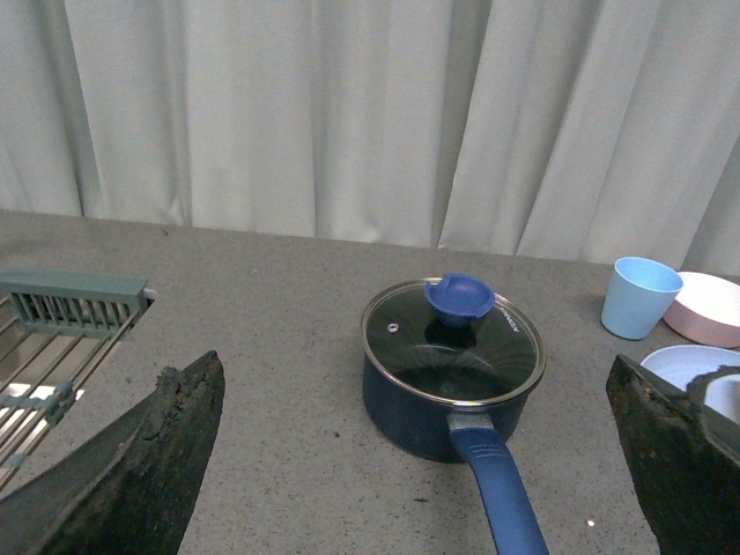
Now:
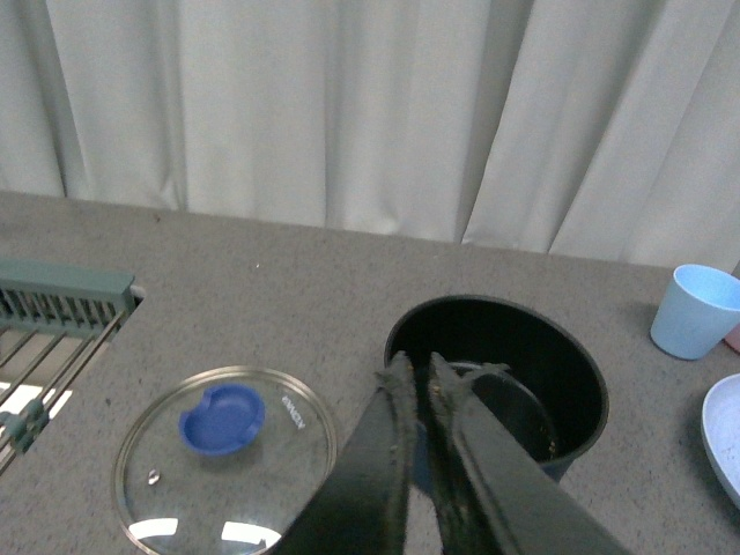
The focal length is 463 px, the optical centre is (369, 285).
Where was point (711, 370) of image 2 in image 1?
[652, 347]
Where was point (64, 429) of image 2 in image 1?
[92, 402]
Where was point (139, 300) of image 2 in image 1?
[150, 301]
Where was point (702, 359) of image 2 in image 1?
[645, 338]
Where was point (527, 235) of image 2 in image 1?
[496, 239]
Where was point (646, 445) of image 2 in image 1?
[590, 407]
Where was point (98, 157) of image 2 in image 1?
[113, 179]
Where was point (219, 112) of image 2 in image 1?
[220, 138]
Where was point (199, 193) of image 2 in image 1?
[202, 208]
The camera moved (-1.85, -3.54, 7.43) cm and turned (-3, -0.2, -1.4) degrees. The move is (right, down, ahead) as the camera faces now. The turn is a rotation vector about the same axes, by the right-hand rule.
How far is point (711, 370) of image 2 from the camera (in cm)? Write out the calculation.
Same point in image 1: (652, 347)
Lens distortion: small
Without the rotation = (652, 347) rotated by (3, 0.2, 1.4) degrees = (651, 329)
Disparity in x = 651 - 711 = -60 px
Pixels from centre = 651 - 369 = 282 px
Depth = (focal length * move right - pixels from centre * move ahead) / disparity = (463 * (-1.85) - 282 * 7.43) / (-60) = (-856.55 - 2095.26) / (-60) = -2951.81 / (-60) = 49.2 cm
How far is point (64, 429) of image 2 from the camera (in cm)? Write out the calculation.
Same point in image 1: (92, 402)
Lens distortion: small
Without the rotation = (92, 402) rotated by (3, 0.2, 1.4) degrees = (95, 370)
Disparity in y = 370 - 429 = -59 px
Pixels from centre = 370 - 285 = 85 px
Depth = (focal length * move down - pixels from centre * move ahead) / disparity = (463 * (-3.54) - 85 * 7.43) / (-59) = (-1639.02 - 631.55) / (-59) = -2270.57 / (-59) = 38.5 cm
